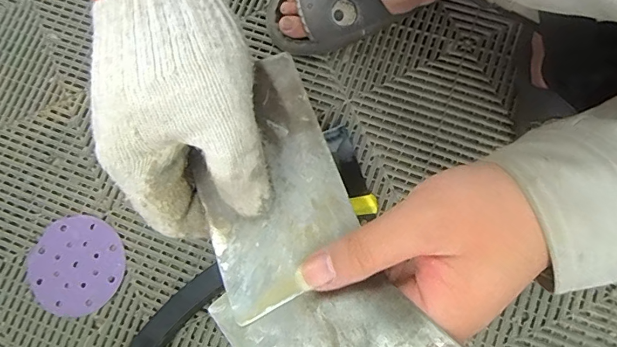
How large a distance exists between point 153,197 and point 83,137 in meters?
0.533

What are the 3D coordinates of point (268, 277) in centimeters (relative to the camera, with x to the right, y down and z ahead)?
(-2.0, 5.3, 21.4)

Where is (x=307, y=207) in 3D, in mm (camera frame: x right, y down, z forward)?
(0, 18, 226)

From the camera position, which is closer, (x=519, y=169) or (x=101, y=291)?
(x=519, y=169)

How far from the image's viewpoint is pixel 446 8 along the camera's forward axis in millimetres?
648

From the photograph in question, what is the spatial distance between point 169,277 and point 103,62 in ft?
1.583

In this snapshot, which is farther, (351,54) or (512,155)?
(351,54)

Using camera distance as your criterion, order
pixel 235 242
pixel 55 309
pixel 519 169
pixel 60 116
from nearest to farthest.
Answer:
pixel 519 169 → pixel 235 242 → pixel 55 309 → pixel 60 116

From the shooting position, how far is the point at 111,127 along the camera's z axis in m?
0.191

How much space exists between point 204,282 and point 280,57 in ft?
1.287

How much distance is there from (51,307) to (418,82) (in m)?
0.621

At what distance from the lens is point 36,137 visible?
2.165 feet

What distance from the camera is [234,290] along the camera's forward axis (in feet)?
0.696

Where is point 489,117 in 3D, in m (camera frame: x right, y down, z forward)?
(0.262, -0.081, 0.615)

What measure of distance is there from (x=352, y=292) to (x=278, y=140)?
0.090 m

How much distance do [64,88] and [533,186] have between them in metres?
0.694

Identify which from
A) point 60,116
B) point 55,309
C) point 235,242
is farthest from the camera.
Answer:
point 60,116

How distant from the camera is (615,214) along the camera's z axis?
0.610 feet

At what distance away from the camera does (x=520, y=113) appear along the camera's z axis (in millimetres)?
598

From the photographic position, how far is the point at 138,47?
0.181 m

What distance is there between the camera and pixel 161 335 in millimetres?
545

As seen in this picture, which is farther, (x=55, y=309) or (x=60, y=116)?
(x=60, y=116)

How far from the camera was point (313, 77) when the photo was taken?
655 millimetres
